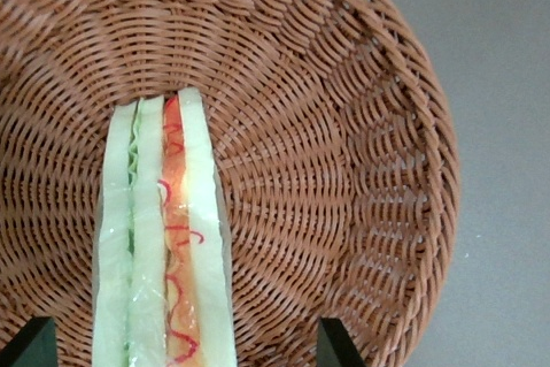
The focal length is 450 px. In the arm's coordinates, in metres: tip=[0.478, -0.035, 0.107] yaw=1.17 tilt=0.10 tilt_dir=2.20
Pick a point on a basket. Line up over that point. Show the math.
Basket: pixel (348, 134)
Going straight down, the gripper lands at: (190, 328)
Offset right in the image ≈ 0.090 m
Offset up in the image ≈ 0.073 m
Image right, in the arm's axes = (cos(yaw), sin(yaw)) = (cos(1.17), sin(1.17)) = (0.390, 0.921)
Image up, in the arm's axes = (-sin(yaw), cos(yaw)) = (-0.921, 0.390)
Move = offset right * image right + offset up * image up = 0.090 * (0.390, 0.921) + 0.073 * (-0.921, 0.390) = (-0.032, 0.111) m
New position = tip + move = (0.478, -0.035) + (-0.032, 0.111) = (0.446, 0.076) m
Length of the move = sqrt((-0.032)^2 + 0.111^2) = 0.116 m
Lined up already (within 0.02 m)? 0.116 >= 0.02, so no
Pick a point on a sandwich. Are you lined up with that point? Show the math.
Sandwich: pixel (160, 270)
Going straight down, the gripper lands at: (190, 328)
Offset right in the image ≈ -0.012 m
Offset up in the image ≈ 0.020 m
Image right, in the arm's axes = (cos(yaw), sin(yaw)) = (cos(1.17), sin(1.17)) = (0.390, 0.921)
Image up, in the arm's axes = (-sin(yaw), cos(yaw)) = (-0.921, 0.390)
Move = offset right * image right + offset up * image up = -0.012 * (0.390, 0.921) + 0.020 * (-0.921, 0.390) = (-0.023, -0.003) m
New position = tip + move = (0.478, -0.035) + (-0.023, -0.003) = (0.455, -0.038) m
Length of the move = sqrt((-0.023)^2 + (-0.003)^2) = 0.023 m
Lined up (within 0.02 m)? 0.023 >= 0.02, so no
